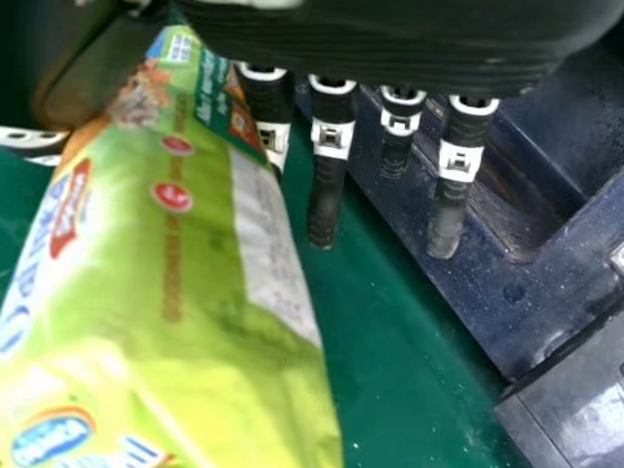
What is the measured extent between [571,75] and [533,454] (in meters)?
0.376

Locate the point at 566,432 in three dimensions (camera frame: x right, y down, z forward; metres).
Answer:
(0.083, 0.070, 0.137)

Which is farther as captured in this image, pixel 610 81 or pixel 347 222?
pixel 610 81

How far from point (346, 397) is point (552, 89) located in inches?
15.39

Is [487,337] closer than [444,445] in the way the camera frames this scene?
No

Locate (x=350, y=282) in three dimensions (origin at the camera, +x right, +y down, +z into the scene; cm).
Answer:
(1.5, 2.0, 18.8)

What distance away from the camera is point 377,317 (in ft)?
0.600

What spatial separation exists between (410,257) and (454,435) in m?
0.093

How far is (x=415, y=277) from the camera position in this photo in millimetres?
220

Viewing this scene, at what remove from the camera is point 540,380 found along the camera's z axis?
0.146 m

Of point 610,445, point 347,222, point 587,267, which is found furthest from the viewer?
point 347,222

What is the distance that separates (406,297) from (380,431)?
80 millimetres

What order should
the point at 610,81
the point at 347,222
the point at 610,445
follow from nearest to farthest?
1. the point at 610,445
2. the point at 347,222
3. the point at 610,81

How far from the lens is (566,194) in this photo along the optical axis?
38.7cm

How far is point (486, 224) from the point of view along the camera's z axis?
19.1 cm

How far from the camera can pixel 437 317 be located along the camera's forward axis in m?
0.209

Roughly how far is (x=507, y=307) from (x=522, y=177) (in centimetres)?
25.7

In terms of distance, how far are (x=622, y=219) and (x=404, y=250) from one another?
0.104 m

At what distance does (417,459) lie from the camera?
137mm

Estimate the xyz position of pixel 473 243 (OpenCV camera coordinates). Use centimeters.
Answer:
(6.8, 0.5, 19.2)

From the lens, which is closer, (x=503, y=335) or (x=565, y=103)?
(x=503, y=335)

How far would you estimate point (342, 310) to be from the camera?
0.172 metres

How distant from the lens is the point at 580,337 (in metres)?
0.150
